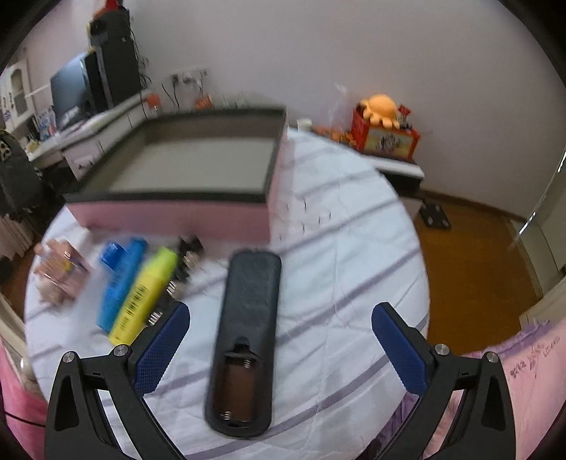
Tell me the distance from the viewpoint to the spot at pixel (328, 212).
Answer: 0.231 m
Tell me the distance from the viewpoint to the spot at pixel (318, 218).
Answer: 0.225 m
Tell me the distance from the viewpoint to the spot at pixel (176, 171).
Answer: 0.281 m
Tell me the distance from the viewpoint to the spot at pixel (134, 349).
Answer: 0.063 m
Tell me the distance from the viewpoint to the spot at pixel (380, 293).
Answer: 0.171 m
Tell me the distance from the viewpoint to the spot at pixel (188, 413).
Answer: 0.108 m
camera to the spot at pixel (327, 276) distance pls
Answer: 0.182 m
